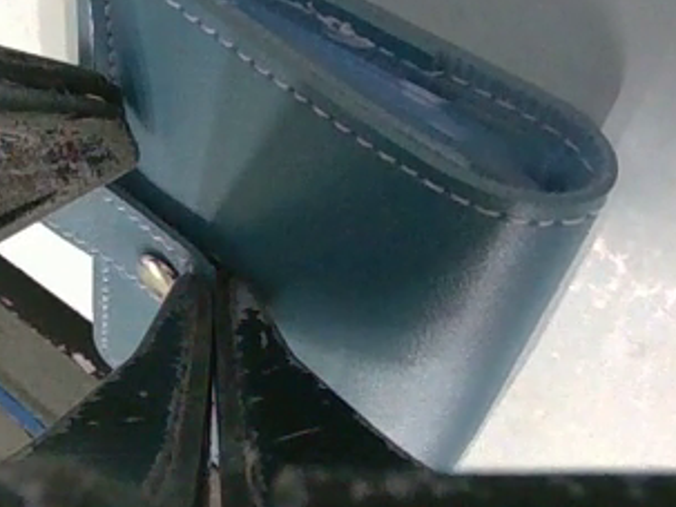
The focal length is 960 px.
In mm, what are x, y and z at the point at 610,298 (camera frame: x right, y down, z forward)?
(33, 5, 124)

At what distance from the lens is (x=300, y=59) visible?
0.372ft

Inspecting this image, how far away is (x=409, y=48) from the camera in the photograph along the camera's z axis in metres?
0.113

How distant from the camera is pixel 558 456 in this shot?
0.496 ft

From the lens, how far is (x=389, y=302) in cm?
12.4

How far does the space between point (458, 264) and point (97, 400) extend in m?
0.044

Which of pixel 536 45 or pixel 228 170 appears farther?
pixel 228 170

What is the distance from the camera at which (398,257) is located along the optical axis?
0.389 feet

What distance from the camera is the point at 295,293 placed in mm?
136

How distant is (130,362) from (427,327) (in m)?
0.039

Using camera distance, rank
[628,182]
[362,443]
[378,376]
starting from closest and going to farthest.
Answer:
[362,443]
[628,182]
[378,376]

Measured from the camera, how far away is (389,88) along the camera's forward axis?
0.113m

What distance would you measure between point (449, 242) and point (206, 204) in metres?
0.041

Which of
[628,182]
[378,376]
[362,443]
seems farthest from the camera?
[378,376]

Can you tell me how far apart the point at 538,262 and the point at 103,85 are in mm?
64

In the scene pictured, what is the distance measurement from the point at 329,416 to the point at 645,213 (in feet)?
0.149

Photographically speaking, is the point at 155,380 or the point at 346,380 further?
the point at 346,380

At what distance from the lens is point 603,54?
102 millimetres

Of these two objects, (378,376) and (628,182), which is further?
(378,376)

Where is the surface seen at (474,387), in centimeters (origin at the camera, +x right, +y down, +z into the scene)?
(1.7, 1.7, 13.1)

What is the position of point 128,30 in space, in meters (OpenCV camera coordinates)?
(-0.029, -0.031, 0.128)

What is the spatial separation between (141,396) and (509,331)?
0.048 meters

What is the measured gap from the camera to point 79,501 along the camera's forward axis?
34mm
